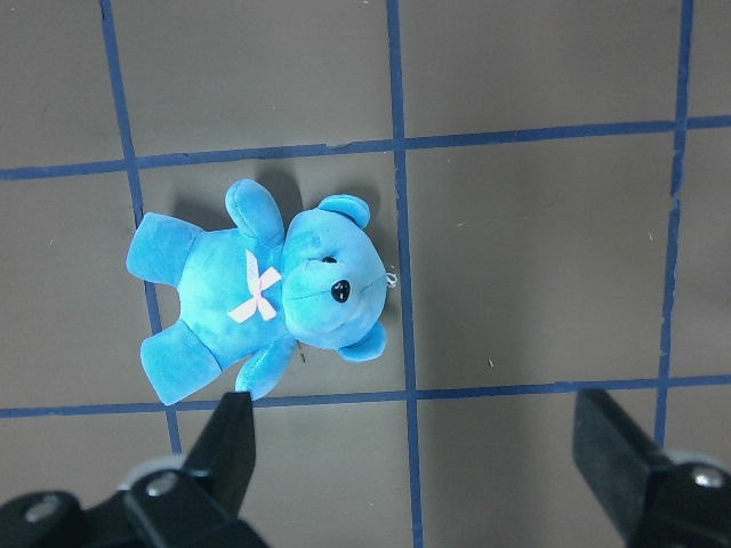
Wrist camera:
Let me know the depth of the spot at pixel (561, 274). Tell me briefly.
Approximately 47.7 centimetres.
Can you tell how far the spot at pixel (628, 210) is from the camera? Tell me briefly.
46.7 centimetres.
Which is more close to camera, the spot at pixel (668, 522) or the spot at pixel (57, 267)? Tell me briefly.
The spot at pixel (668, 522) is closer to the camera.
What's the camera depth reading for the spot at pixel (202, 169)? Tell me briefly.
Maybe 46.8 centimetres.
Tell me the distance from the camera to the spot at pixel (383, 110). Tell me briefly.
Roughly 45.6 centimetres.
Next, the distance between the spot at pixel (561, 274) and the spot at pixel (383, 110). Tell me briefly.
Roughly 21.6 centimetres.
